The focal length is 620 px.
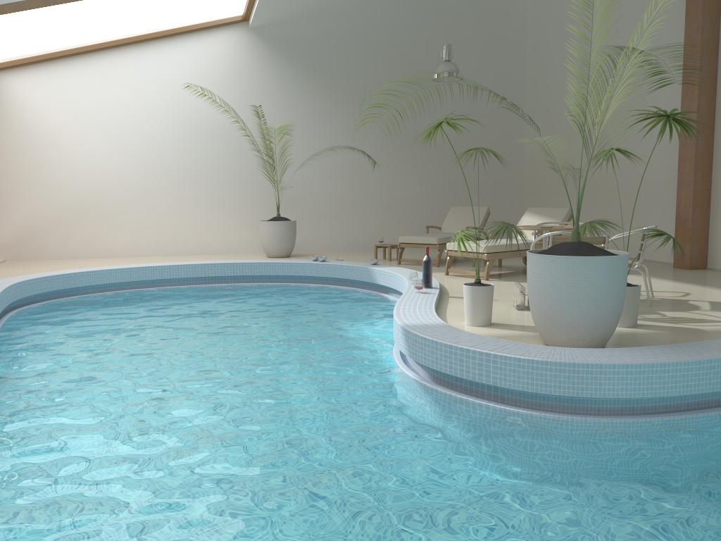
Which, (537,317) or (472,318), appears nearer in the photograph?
(537,317)

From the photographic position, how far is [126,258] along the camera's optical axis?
11052mm

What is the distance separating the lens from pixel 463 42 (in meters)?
12.6

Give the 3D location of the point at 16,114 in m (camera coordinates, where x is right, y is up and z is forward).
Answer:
(-5.85, 2.65, 10.62)

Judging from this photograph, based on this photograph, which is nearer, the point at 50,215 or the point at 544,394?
the point at 544,394

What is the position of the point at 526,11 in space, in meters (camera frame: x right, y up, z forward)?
(3.41, 5.32, 12.84)

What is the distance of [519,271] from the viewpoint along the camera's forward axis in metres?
8.59

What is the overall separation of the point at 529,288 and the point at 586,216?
24.9 feet

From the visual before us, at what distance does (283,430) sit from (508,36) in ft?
37.6

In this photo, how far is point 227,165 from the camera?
11621mm

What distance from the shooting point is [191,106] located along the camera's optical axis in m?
11.3

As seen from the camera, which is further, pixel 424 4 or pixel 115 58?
pixel 424 4

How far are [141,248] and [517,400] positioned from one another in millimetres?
9097

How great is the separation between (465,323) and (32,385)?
325cm

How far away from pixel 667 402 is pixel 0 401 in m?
4.18

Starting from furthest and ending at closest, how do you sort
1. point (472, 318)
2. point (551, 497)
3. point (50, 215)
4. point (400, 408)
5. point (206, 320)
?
point (50, 215) > point (206, 320) > point (472, 318) > point (400, 408) > point (551, 497)

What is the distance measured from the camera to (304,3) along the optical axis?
35.1ft

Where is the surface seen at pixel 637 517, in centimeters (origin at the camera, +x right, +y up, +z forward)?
(111, -99, 251)

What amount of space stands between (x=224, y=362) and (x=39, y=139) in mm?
7903

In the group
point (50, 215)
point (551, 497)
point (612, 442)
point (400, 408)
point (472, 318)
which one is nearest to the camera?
point (551, 497)

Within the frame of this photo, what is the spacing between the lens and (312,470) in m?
2.96

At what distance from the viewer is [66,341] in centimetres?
576

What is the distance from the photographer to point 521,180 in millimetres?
13233
